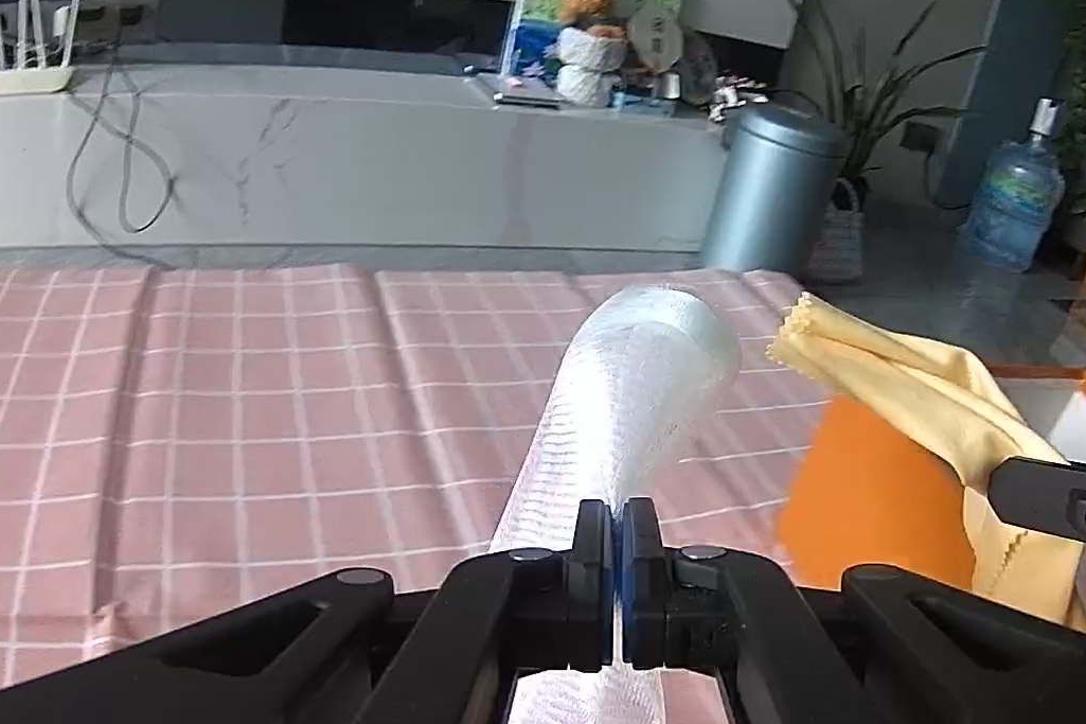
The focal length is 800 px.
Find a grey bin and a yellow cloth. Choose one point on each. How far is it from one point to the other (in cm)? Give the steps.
Grey bin: pixel (782, 165), depth: about 158.7 cm
Yellow cloth: pixel (936, 390), depth: about 20.6 cm
Difference across the image: about 43.0 cm
Depth difference = 158.7 - 20.6 = 138.1 cm
Straight-line distance = sqrt(difference across the image^2 + depth difference^2) = sqrt(43.0^2 + 138.1^2) = 144.6 cm
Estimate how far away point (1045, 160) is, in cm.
228.8
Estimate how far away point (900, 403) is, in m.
0.206
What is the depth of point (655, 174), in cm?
172.5
